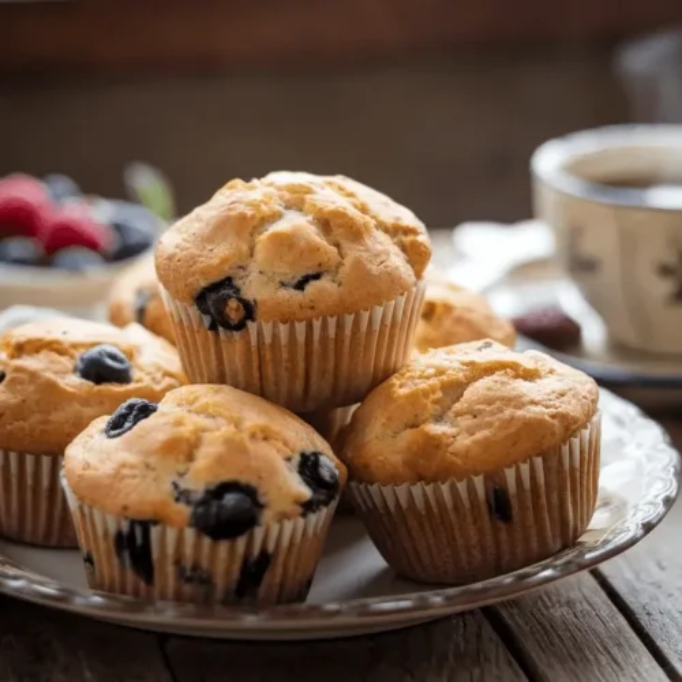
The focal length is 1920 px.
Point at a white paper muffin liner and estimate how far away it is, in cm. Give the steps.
Location: (201, 558)
Opposite edges: (81, 550), (315, 564)
Size in pixels = sqrt((315 - 81)^2 + (564 - 550)^2) = 234 px
Physical size ≈ 6.2 cm
Distance = focal length * physical size / size in pixels = 1920 * 6.2 / 234 = 50.9 cm
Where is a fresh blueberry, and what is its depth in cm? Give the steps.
Location: (225, 510)
Opposite edges: (190, 519), (261, 503)
Size in pixels = sqrt((261 - 190)^2 + (519 - 503)^2) = 73 px
Physical size ≈ 1.9 cm
Distance = focal length * physical size / size in pixels = 1920 * 1.9 / 73 = 50.0 cm
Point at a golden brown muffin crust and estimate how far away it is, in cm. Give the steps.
Location: (195, 456)
Opposite edges: (64, 469), (326, 445)
Size in pixels = sqrt((326 - 64)^2 + (469 - 445)^2) = 263 px
Physical size ≈ 7.0 cm
Distance = focal length * physical size / size in pixels = 1920 * 7.0 / 263 = 51.1 cm
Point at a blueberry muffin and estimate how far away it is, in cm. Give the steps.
Location: (202, 498)
Opposite edges: (66, 490), (336, 503)
Size in pixels = sqrt((336 - 66)^2 + (503 - 490)^2) = 270 px
Physical size ≈ 7.2 cm
Distance = focal length * physical size / size in pixels = 1920 * 7.2 / 270 = 51.2 cm
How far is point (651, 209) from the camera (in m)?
0.71
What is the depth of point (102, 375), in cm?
57.0
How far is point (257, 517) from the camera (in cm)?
50.3
